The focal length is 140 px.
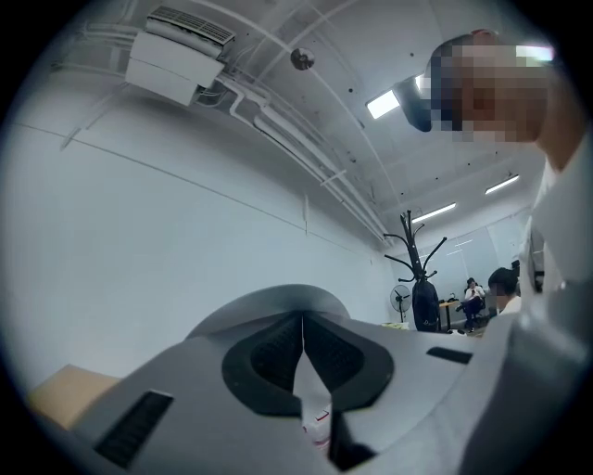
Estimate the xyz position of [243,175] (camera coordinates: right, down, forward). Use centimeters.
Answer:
(-57.7, -66.2, 135.8)

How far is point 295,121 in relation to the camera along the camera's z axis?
1441mm

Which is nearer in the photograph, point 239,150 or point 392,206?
point 239,150

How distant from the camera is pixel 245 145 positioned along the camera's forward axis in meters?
1.522

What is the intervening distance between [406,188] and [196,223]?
4624mm

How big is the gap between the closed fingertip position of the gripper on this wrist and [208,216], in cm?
114.2

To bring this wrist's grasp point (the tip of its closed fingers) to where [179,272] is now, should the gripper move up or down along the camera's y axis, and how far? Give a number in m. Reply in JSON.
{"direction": "down", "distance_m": 0.165}

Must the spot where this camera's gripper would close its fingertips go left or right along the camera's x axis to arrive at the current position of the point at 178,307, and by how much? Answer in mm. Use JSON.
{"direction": "left", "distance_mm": 738}

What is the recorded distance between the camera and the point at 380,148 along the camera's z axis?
2.325 m

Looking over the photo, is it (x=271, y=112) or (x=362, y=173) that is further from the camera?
(x=362, y=173)

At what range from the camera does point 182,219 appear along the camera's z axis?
832 millimetres

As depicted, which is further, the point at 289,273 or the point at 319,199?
the point at 319,199

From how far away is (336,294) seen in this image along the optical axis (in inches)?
71.56

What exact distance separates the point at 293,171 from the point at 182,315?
2.202 meters

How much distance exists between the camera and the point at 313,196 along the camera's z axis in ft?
7.400

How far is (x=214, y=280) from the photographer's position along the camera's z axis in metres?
0.872

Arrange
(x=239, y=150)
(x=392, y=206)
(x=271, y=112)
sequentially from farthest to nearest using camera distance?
(x=392, y=206)
(x=239, y=150)
(x=271, y=112)

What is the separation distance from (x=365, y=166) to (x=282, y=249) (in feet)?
9.116

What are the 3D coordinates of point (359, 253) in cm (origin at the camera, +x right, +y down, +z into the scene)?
(132.3, 33.8, 286.2)

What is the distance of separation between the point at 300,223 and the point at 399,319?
4.169 meters

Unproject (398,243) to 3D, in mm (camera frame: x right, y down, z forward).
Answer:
(3449, 185, 4162)

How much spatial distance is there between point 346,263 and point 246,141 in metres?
2.414

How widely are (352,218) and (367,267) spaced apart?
1.232m

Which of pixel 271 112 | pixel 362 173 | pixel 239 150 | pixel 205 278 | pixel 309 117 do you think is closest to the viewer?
pixel 205 278

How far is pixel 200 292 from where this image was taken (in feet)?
2.557

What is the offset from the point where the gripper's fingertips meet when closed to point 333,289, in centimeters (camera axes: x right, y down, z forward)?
(47.0, 64.7, 168.3)

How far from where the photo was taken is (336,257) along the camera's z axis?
6.995ft
